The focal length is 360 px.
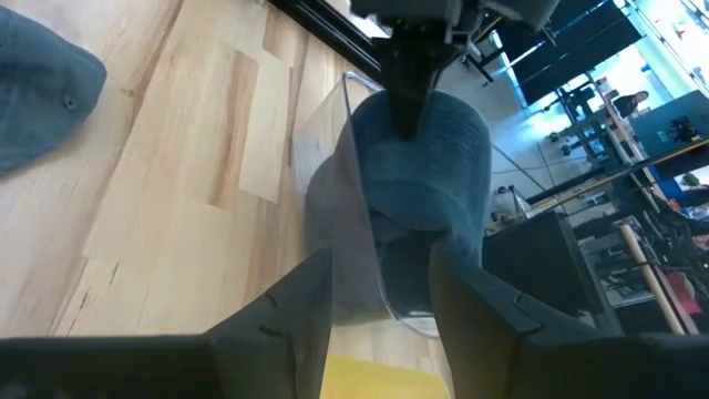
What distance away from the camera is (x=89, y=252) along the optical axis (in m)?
0.22

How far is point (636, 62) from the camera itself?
3.55 m

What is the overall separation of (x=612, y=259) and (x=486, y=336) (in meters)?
2.96

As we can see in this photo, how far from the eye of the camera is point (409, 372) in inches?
11.09

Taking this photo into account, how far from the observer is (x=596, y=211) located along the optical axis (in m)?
2.90

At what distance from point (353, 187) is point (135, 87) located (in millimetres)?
197

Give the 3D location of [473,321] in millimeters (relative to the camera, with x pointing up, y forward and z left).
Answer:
(-26, 77, -26)

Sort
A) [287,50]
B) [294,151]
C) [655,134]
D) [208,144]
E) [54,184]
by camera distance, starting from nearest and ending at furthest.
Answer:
[54,184] < [208,144] < [294,151] < [287,50] < [655,134]

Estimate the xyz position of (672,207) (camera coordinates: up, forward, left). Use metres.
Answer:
(-0.048, 2.410, -2.181)

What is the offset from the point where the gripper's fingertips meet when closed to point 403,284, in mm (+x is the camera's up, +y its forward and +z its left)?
(-41, 145, -26)

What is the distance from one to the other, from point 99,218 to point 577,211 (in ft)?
11.37

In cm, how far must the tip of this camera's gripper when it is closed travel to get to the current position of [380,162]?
16.9

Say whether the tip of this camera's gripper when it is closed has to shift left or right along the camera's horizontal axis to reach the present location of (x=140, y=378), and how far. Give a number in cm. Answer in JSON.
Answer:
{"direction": "left", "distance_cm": 3.1}

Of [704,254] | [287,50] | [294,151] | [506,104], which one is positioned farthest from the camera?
[506,104]

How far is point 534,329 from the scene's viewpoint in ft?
0.20

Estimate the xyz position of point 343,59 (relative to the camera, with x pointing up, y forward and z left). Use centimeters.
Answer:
(21.8, 55.0, 1.3)

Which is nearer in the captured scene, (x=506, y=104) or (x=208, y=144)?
(x=208, y=144)

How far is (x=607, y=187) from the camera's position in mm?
2731

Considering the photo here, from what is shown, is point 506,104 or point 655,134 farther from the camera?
point 506,104

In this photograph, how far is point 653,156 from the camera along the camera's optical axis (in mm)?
2326

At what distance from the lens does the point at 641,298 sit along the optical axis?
2.25 meters

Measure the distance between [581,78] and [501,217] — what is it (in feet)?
7.86

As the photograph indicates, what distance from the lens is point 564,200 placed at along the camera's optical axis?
3057 millimetres

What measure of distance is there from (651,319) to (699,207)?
0.87m

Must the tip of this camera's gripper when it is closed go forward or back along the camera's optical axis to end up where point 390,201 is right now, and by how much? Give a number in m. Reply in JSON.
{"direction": "forward", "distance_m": 0.150}

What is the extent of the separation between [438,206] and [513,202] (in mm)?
3192

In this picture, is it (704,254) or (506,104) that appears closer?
(704,254)
